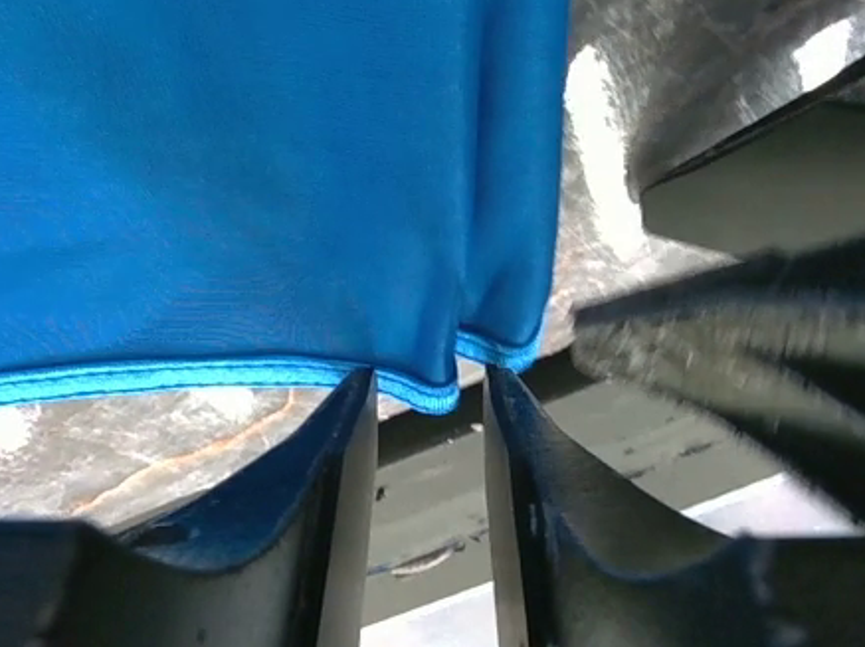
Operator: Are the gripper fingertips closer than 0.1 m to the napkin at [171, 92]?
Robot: Yes.
